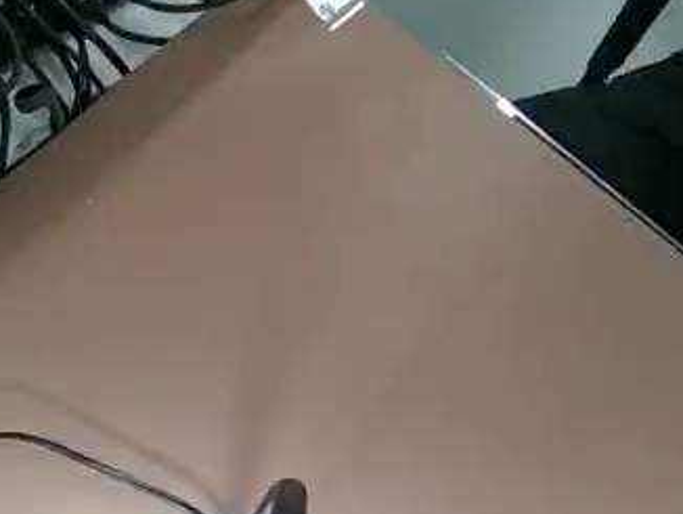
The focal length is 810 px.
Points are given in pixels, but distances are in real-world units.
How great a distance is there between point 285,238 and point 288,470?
164 millimetres

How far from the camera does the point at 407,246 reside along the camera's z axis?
1.936 ft

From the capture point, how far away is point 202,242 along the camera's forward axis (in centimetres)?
54.9

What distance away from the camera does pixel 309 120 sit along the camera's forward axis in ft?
2.03

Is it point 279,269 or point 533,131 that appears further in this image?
point 533,131

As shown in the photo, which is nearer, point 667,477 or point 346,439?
point 346,439

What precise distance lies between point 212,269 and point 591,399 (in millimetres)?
277

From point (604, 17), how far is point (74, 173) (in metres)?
1.72

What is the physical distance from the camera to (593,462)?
548 mm

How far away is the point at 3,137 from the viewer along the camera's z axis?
53.8cm

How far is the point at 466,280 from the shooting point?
589 millimetres

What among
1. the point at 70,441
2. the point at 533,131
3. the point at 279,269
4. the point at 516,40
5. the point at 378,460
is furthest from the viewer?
the point at 516,40

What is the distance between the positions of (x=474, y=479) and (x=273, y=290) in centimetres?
18.1

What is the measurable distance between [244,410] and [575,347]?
0.24 m

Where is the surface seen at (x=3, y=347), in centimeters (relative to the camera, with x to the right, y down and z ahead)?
(-20.8, 5.5, 48.0)

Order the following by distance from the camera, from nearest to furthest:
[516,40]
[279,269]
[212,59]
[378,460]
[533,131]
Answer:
[378,460] < [279,269] < [212,59] < [533,131] < [516,40]

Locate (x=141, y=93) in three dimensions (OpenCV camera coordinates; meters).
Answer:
(-0.145, -0.117, 0.592)

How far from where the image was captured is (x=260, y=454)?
1.613ft

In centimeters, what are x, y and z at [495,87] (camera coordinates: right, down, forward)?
(32.6, -35.9, 182.7)

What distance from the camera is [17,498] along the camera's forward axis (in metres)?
0.44

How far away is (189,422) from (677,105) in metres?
0.67

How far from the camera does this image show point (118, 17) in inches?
24.10

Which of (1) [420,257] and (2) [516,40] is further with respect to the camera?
(2) [516,40]
